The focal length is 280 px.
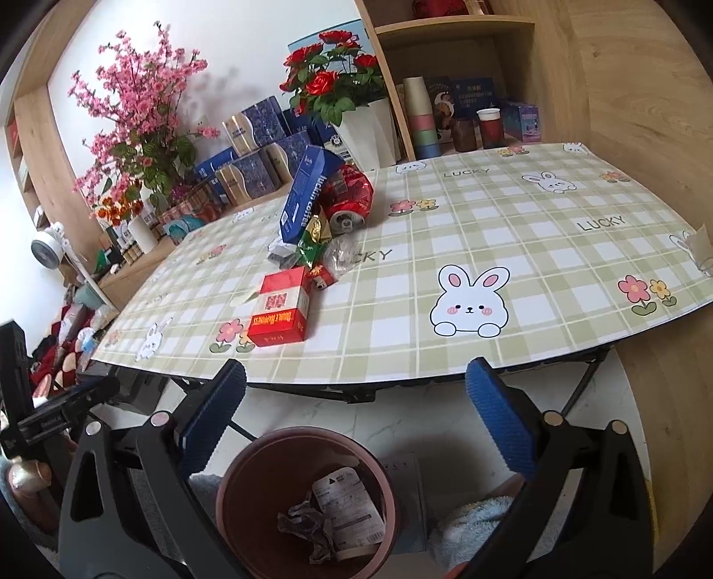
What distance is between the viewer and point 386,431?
0.631 metres

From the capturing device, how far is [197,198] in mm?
842

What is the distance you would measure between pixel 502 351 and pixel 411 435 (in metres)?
0.524

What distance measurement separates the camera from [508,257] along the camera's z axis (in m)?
0.265

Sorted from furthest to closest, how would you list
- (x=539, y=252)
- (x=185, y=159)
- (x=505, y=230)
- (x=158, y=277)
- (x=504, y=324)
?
(x=185, y=159) → (x=158, y=277) → (x=505, y=230) → (x=539, y=252) → (x=504, y=324)

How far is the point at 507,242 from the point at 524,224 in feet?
0.164

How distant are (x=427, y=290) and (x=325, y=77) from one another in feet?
1.759

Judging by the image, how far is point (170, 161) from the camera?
93.9cm

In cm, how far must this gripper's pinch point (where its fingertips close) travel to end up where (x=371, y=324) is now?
12.8

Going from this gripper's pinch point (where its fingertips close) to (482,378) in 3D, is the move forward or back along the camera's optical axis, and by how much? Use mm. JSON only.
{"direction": "back", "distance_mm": 35}

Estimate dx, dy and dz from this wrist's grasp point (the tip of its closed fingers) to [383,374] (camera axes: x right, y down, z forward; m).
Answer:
(0.020, 0.034, 0.082)

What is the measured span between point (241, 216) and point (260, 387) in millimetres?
590

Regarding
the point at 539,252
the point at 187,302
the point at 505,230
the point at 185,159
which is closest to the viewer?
the point at 539,252

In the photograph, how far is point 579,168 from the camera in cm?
37.3

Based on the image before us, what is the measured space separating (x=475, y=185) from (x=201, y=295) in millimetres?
505

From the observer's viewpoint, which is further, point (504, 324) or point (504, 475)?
point (504, 475)

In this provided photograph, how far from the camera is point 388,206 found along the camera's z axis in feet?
1.452

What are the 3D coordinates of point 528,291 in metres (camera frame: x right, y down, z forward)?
(0.160, 0.005, 0.222)

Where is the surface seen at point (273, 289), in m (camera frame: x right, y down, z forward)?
(-0.093, 0.005, 0.299)

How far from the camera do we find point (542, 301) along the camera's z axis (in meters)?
0.207

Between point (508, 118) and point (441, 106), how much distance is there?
21.9 centimetres

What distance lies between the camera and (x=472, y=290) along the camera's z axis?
24.7 cm

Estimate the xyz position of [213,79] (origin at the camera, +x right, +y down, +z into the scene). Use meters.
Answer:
(-0.603, -0.868, 0.790)

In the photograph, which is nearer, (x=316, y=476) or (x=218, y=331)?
(x=218, y=331)

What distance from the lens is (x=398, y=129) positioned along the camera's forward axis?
0.665 m

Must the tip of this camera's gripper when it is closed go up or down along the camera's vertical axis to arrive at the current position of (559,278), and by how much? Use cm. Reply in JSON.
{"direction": "up", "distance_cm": 4.4}
